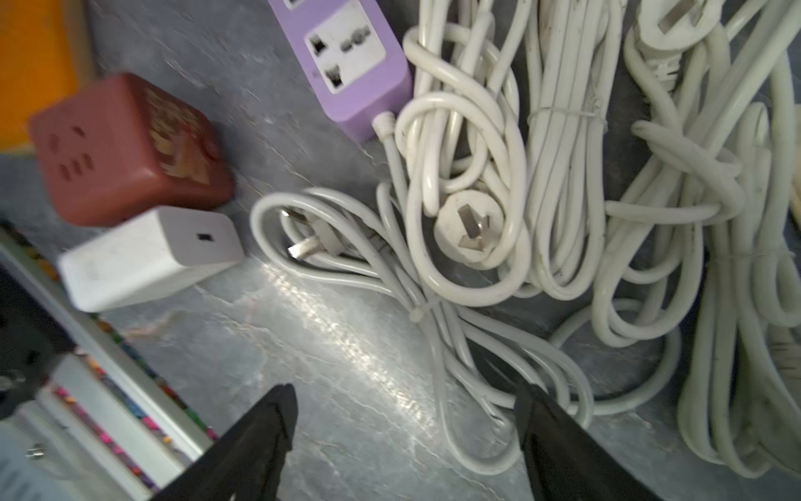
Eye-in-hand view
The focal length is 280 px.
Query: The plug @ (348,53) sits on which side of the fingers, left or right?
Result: left
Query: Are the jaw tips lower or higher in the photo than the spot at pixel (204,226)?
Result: lower
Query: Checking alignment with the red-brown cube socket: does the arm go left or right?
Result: left
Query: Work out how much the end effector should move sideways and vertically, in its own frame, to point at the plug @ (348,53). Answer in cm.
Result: 2.7 left and 10.5 up
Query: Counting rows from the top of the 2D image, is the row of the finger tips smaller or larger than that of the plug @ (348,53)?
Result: larger
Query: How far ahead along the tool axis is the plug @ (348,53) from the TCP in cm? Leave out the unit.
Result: 10.2
